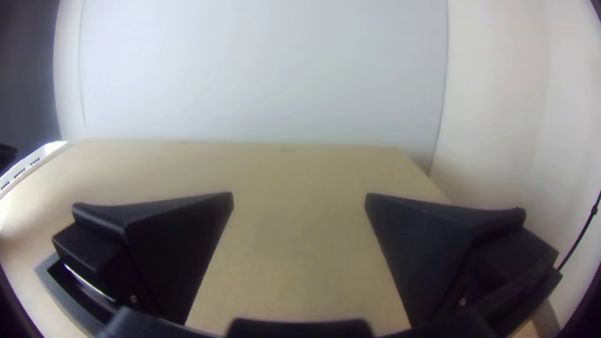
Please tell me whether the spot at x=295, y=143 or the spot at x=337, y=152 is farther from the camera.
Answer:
the spot at x=295, y=143
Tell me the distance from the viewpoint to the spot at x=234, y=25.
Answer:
roughly 24.7 inches
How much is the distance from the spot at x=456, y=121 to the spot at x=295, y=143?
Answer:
roughly 24.2 inches
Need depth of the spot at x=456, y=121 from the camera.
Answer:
roughly 25.4 inches
